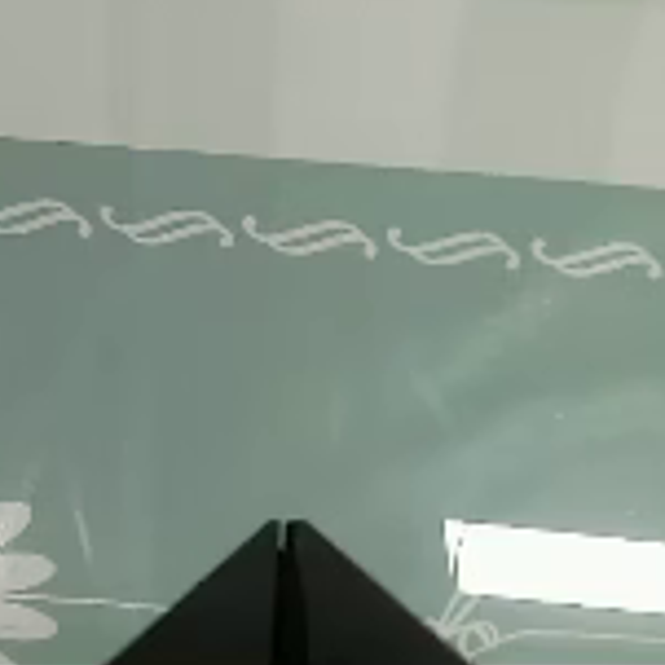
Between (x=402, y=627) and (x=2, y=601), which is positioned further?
(x=2, y=601)

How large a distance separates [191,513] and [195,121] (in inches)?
4.61

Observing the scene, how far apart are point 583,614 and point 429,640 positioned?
19.5 cm

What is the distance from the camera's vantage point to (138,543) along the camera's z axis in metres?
0.303

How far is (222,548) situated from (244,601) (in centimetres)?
15.5

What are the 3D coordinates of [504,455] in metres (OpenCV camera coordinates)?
(0.049, 0.036, 0.294)

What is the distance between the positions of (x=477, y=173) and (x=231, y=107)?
0.065 meters

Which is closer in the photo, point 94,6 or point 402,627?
point 402,627

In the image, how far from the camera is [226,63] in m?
0.246

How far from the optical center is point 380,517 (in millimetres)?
302

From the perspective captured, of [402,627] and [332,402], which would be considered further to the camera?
[332,402]

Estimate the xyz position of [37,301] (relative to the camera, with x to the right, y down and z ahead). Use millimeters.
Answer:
(-80, -8, 271)

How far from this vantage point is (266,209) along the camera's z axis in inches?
10.32

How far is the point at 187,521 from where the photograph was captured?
300mm

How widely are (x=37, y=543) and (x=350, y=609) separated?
17.9 cm

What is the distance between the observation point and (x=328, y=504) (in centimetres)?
29.9

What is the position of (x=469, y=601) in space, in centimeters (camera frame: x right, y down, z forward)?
(4.2, 8.3, 31.5)

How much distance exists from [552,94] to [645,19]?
0.086 ft

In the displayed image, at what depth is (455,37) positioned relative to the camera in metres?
0.246

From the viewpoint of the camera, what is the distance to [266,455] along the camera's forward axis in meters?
0.292

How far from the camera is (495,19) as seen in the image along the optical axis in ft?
0.803
